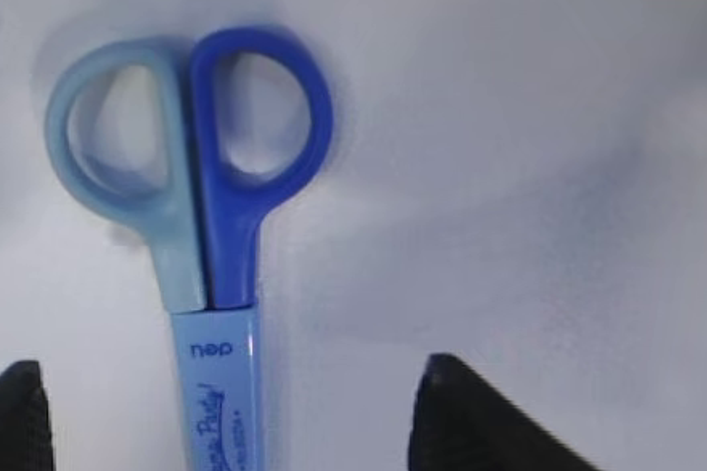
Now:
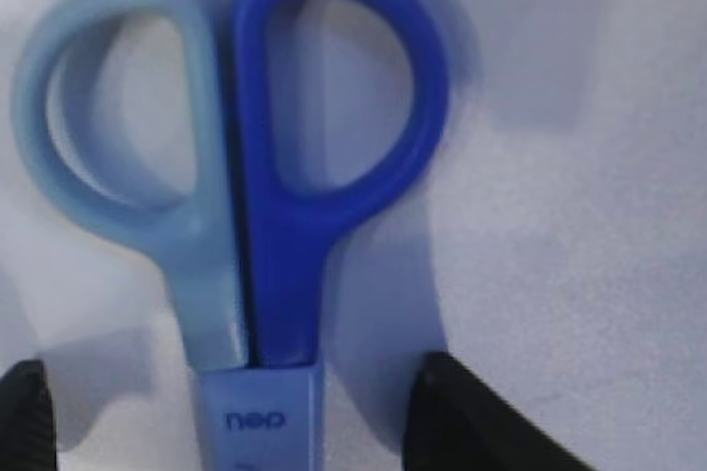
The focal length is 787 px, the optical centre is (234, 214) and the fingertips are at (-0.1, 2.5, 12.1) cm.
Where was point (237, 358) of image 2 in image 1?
[198, 303]
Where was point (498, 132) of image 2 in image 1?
[370, 143]
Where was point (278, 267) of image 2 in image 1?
[225, 237]
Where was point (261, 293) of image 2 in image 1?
[213, 255]
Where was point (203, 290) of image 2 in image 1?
[173, 254]
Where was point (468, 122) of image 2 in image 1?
[349, 138]
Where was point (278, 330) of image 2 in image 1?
[227, 282]
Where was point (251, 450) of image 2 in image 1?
[209, 373]
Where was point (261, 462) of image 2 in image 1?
[216, 381]
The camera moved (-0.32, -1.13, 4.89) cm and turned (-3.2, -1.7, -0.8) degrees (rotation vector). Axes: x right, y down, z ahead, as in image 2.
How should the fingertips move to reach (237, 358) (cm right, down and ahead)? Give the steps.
Match in image 1: (198, 303)
Lens distortion: small
Without the rotation = (198, 303) rotated by (3.2, 1.7, 0.8) degrees = (221, 258)
Disparity in y = 258 - 358 = -100 px
Pixels from centre = 258 - 214 = 44 px
Depth = (focal length · move down - pixels from centre · move ahead) / disparity = (787 · (-1.13) - 44 · 4.89) / (-100) = (-889.31 - 215.16) / (-100) = -1104.47 / (-100) = 11.0 cm
Right of the camera = (x - centre x) · depth / focal length = (237 - 234) · 11.0 / 787 = 0.0 cm
Down from the camera = (y - centre y) · depth / focal length = (358 - 214) · 11.0 / 787 = 2.0 cm
From the fingertips = (right, down, depth) - fingertips = (0.0, 2.0, 11.0) - (-0.1, 2.5, 12.1) = (0.1, -0.5, -1.1) cm
Is that point where the fingertips would close? yes
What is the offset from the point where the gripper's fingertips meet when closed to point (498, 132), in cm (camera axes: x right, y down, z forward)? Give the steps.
Match in image 1: (370, 143)
Lens distortion: small
Without the rotation = (370, 143) rotated by (3.2, 1.7, 0.8) degrees = (396, 100)
Disparity in x = 396 - 498 = -102 px
Pixels from centre = 396 - 234 = 162 px
Depth = (focal length · move right - pixels from centre · move ahead) / disparity = (787 · (-0.32) - 162 · 4.89) / (-102) = (-251.84 - 792.18) / (-102) = -1044.02 / (-102) = 10.2 cm
Right of the camera = (x - centre x) · depth / focal length = (498 - 234) · 10.2 / 787 = 3.4 cm
Down from the camera = (y - centre y) · depth / focal length = (132 - 214) · 10.2 / 787 = -1.1 cm
From the fingertips = (right, down, depth) - fingertips = (3.4, -1.1, 10.2) - (-0.1, 2.5, 12.1) = (3.5, -3.6, -1.9) cm
Is that point where the fingertips would close? no
